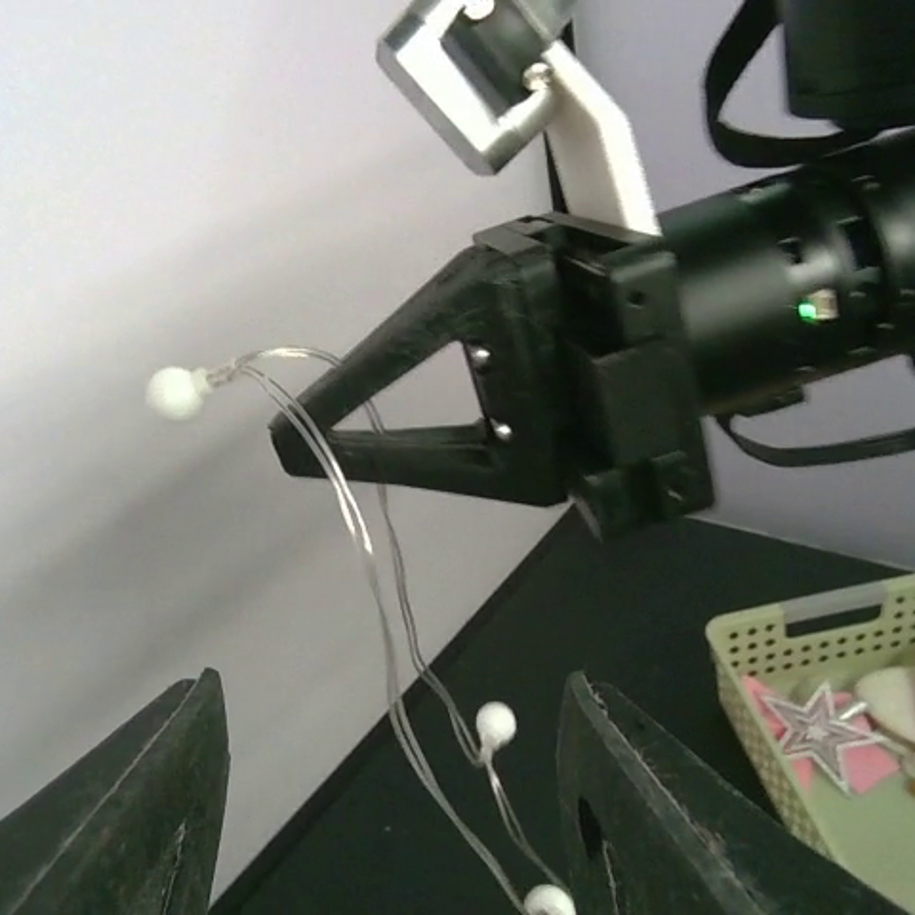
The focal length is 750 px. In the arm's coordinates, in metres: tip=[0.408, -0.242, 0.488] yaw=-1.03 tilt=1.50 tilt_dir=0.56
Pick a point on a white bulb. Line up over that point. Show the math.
White bulb: pixel (178, 391)
Going straight down, the gripper lands: below the picture
Error right in the picture ≈ -0.057 m
Error up in the picture ≈ 0.111 m
Picture right, in the arm's axes = (cos(yaw), sin(yaw)) = (cos(-1.03), sin(-1.03)) = (0.515, -0.857)
Picture up, in the arm's axes = (-sin(yaw), cos(yaw)) = (0.857, 0.515)
Move = error right × picture right + error up × picture up = -0.057 × (0.515, -0.857) + 0.111 × (0.857, 0.515) = (0.066, 0.106) m
Goal = tip + move = (0.408, -0.242) + (0.066, 0.106) = (0.474, -0.136) m
Distance to move = √(0.066² + 0.106²) = 0.125 m
Lined up before the move (within 0.02 m)? 0.125 ≥ 0.02, so no
